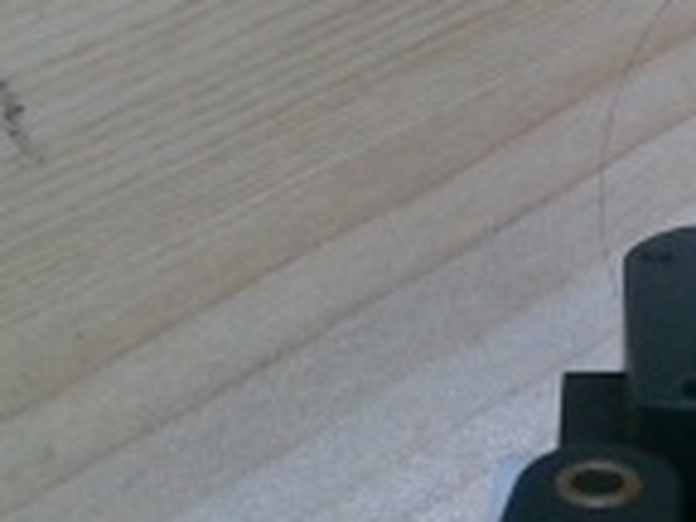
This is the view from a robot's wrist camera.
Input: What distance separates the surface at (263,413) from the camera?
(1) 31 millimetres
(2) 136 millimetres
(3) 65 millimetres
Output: (2)
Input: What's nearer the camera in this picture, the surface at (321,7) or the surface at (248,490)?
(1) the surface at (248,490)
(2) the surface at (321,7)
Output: (1)
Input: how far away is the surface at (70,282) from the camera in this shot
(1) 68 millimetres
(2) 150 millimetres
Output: (2)
